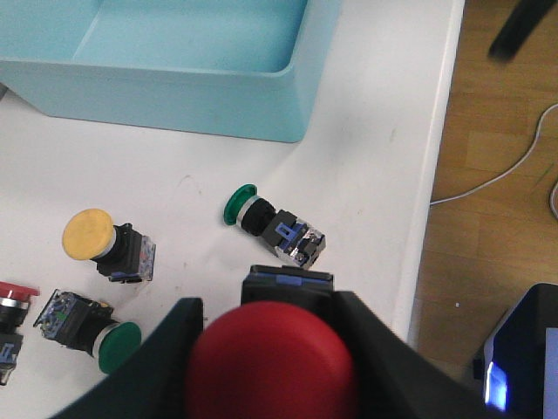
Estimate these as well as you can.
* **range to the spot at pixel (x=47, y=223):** 399 millimetres
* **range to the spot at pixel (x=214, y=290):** 342 millimetres
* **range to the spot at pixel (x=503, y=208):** 1105 millimetres
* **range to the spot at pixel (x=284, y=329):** 84 millimetres
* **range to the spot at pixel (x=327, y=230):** 343 millimetres
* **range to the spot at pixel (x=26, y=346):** 349 millimetres
